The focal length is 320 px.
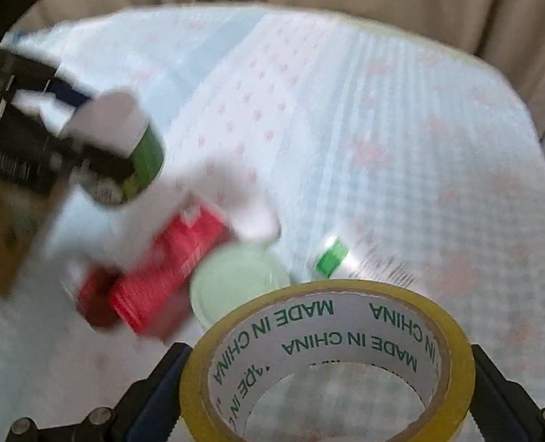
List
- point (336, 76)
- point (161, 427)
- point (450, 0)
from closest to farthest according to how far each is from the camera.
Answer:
point (161, 427)
point (336, 76)
point (450, 0)

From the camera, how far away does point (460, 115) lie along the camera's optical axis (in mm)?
365

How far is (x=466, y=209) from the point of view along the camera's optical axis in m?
0.272

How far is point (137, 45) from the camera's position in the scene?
0.503 m

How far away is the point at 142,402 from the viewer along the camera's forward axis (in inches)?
3.06

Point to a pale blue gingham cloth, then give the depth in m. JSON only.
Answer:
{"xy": [429, 172], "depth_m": 0.299}

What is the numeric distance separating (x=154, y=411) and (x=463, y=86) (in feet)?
1.792

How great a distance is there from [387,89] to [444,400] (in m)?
0.406

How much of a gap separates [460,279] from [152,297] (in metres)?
0.238

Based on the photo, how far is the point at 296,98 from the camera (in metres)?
0.372

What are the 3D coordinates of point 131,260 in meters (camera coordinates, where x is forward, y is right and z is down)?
(0.256, -0.122, 0.031)

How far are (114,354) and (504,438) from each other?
0.245 metres

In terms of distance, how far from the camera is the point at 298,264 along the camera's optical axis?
246 millimetres

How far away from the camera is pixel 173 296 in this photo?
21.4 cm

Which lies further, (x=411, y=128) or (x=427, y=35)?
(x=427, y=35)

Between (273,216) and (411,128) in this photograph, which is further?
(411,128)

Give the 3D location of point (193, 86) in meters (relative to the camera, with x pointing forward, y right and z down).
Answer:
(0.399, -0.110, -0.181)

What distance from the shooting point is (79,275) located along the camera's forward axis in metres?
0.215
